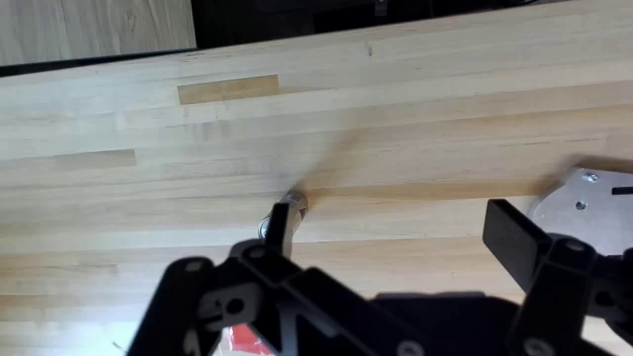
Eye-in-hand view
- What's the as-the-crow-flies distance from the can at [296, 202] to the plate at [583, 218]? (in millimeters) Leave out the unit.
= 465
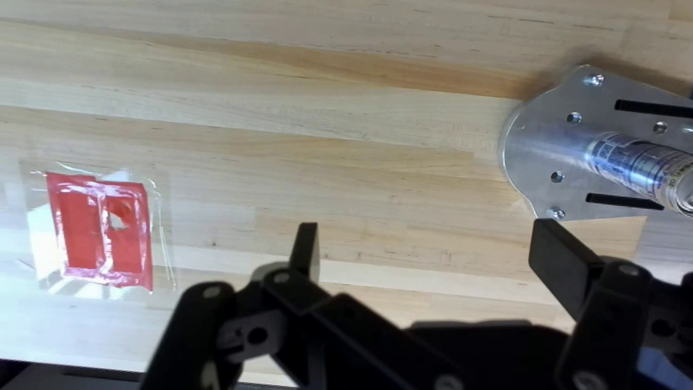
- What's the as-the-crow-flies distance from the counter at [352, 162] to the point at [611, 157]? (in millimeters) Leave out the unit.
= 288
